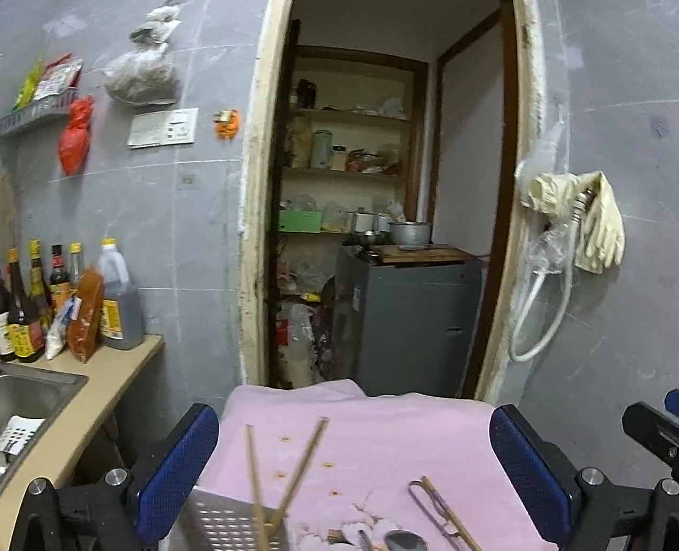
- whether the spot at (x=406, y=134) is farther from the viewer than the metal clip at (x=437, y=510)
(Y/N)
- Y
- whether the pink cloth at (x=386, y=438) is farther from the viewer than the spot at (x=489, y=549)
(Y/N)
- Y
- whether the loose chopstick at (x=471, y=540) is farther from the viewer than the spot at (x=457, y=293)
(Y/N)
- N
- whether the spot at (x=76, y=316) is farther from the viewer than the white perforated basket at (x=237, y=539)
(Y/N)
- Y
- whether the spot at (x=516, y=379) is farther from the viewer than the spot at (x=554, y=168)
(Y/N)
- Y
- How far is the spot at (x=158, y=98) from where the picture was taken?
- 578 millimeters
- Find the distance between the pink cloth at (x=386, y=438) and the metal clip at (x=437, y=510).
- 146 millimeters
